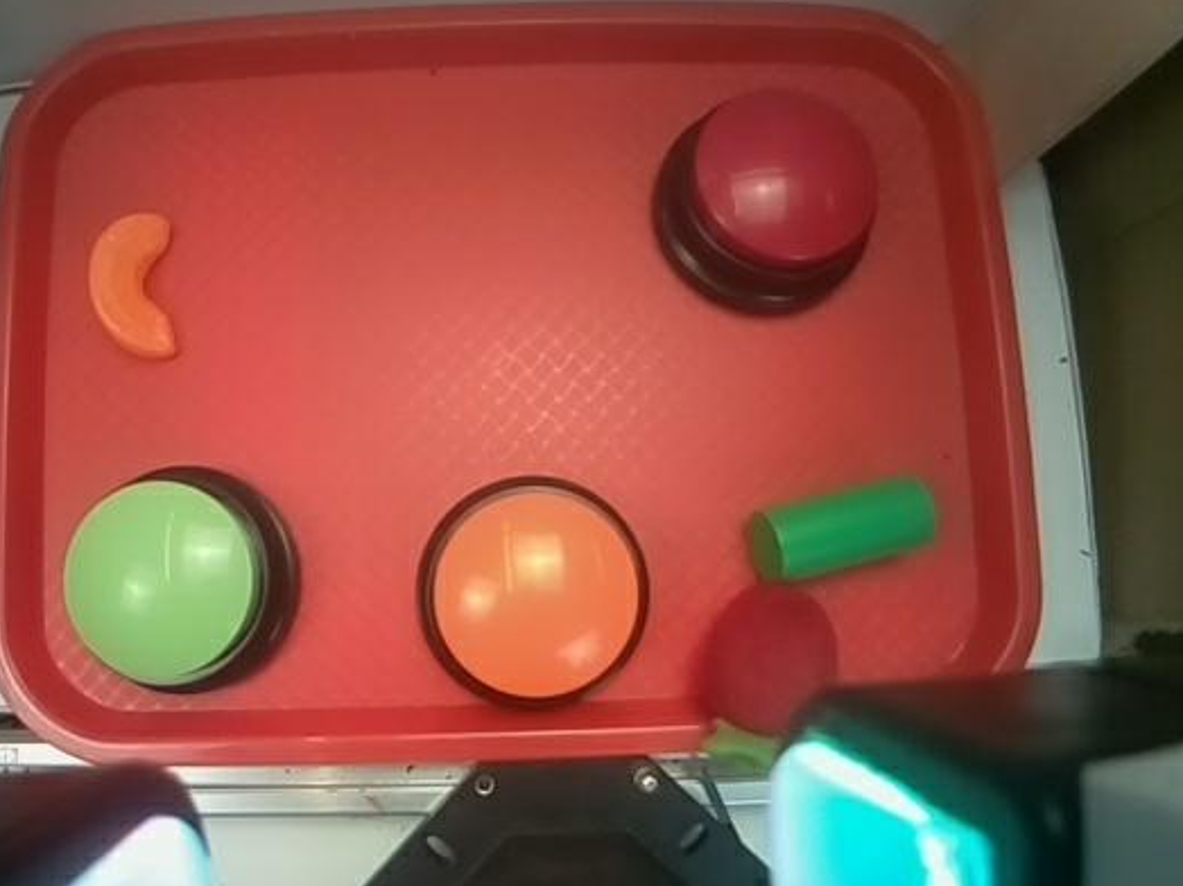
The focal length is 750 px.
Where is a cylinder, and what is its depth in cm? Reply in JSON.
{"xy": [844, 527], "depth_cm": 28.1}
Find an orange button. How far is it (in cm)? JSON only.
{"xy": [534, 593], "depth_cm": 27.5}
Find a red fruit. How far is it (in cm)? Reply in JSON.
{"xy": [770, 654], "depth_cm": 26.6}
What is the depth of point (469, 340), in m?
0.321
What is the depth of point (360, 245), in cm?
32.5
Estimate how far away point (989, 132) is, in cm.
31.0
